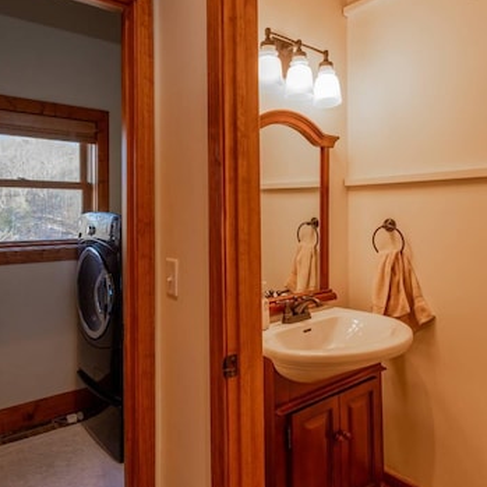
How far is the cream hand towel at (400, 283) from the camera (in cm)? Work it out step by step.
Edge pixels: (385, 251), (416, 328)
Actual size ≈ 39.0 cm
Size in the image = √((416 − 385)² + (328 − 251)²) = 83 px
Focal length ≈ 410 px
Depth = focal length × actual size ÷ size in the image = 410 × 39.0 ÷ 83 = 192.7 cm
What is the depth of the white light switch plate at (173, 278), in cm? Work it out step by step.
Edge pixels: (172, 258), (172, 298)
Actual size ≈ 12.9 cm
Size in the image = 298 − 258 = 40 px
Depth = focal length × actual size ÷ size in the image = 410 × 12.9 ÷ 40 = 132.2 cm
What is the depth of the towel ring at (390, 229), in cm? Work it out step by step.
Edge pixels: (391, 218), (377, 253)
Actual size ≈ 18.7 cm
Size in the image = √((391 − 377)² + (253 − 218)²) = 38 px
Depth = focal length × actual size ÷ size in the image = 410 × 18.7 ÷ 38 = 201.8 cm
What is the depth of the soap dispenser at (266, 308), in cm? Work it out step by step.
Edge pixels: (266, 281), (266, 330)
Actual size ≈ 19.5 cm
Size in the image = 330 − 281 = 49 px
Depth = focal length × actual size ÷ size in the image = 410 × 19.5 ÷ 49 = 163.2 cm
